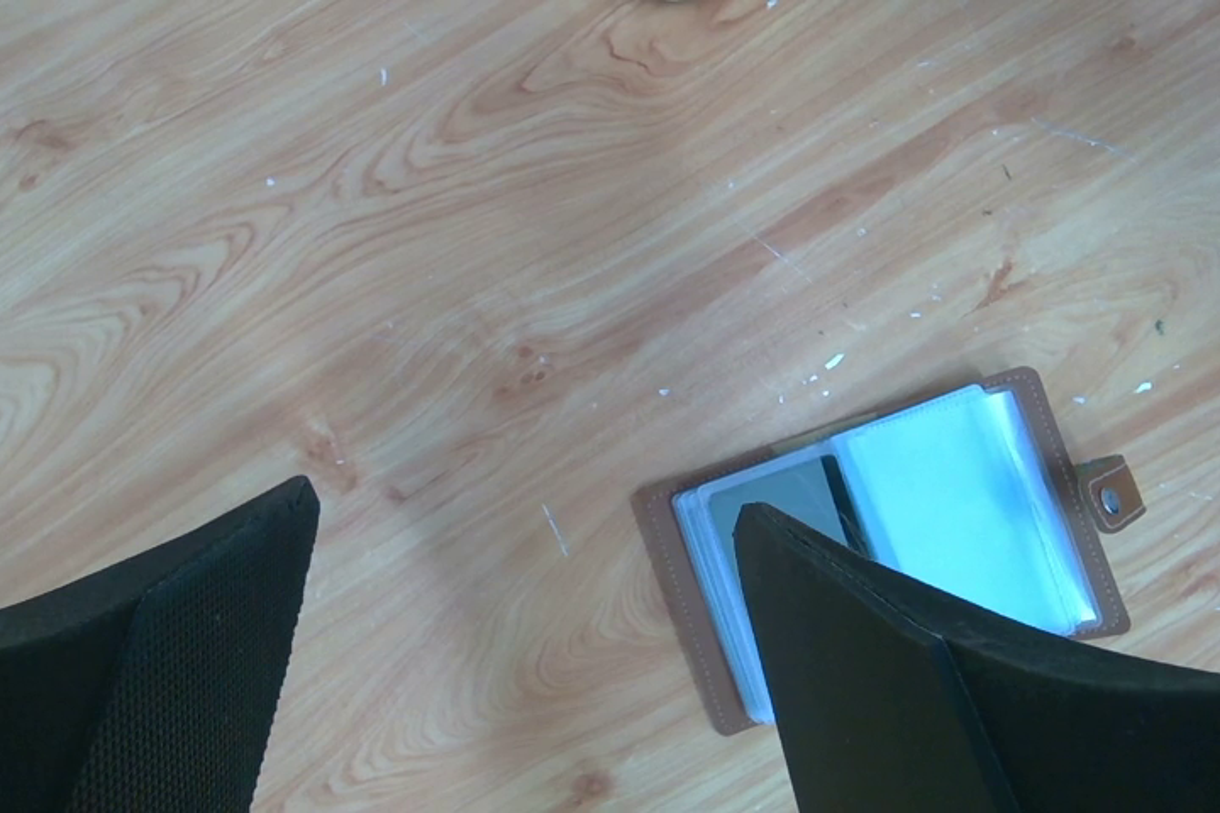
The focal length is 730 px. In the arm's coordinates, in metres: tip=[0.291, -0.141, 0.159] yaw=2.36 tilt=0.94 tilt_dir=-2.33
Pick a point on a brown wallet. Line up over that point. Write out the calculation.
Brown wallet: at (1097, 490)
Spot straight below the gripper: (540, 483)
Error right in the picture ≈ 0.190 m
Error up in the picture ≈ 0.002 m
Picture right, in the arm's axes = (cos(yaw), sin(yaw)) = (cos(2.36), sin(2.36)) = (-0.710, 0.704)
Picture up, in the arm's axes = (-sin(yaw), cos(yaw)) = (-0.704, -0.710)
Move = error right × picture right + error up × picture up = 0.190 × (-0.710, 0.704) + 0.002 × (-0.704, -0.710) = (-0.136, 0.132) m
New position = tip + move = (0.291, -0.141) + (-0.136, 0.132) = (0.155, -0.009) m
Distance to move = √((-0.136)² + 0.132²) = 0.190 m
Lined up before the move (within 0.02 m)? 0.190 ≥ 0.02, so no
